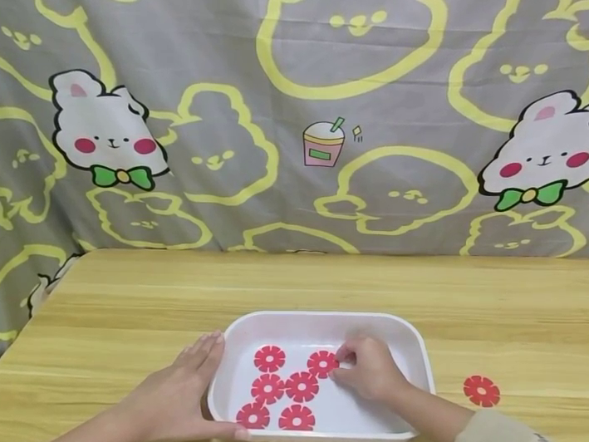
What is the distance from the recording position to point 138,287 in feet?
2.065

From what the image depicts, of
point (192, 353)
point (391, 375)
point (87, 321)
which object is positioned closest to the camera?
point (391, 375)

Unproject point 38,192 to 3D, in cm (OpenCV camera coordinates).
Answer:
(-40.2, -5.0, 62.1)

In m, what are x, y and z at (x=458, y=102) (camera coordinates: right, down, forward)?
(0.197, -0.158, 0.464)

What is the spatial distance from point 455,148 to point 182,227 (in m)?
0.445

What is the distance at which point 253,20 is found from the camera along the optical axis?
422 millimetres

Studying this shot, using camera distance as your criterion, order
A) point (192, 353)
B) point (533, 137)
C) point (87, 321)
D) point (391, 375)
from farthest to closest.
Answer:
point (87, 321) → point (533, 137) → point (192, 353) → point (391, 375)

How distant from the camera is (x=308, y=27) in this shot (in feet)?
1.406

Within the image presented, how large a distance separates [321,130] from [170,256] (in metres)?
0.375

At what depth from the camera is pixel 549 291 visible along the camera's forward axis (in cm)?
57.9

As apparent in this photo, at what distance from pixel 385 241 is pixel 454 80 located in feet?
0.949

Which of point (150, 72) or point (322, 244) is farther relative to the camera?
point (322, 244)

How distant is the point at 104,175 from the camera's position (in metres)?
0.594

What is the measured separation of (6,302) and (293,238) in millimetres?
421

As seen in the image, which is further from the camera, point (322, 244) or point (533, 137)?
point (322, 244)

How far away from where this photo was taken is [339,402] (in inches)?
18.13

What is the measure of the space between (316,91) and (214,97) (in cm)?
12.7

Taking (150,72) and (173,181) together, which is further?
(173,181)

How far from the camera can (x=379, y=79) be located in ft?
1.492

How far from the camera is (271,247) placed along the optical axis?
0.678 meters

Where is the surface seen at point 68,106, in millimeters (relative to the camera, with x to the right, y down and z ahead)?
(-298, -168, 526)

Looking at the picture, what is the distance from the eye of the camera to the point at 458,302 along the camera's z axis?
1.875 feet

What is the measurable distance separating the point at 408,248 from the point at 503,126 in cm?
25.2
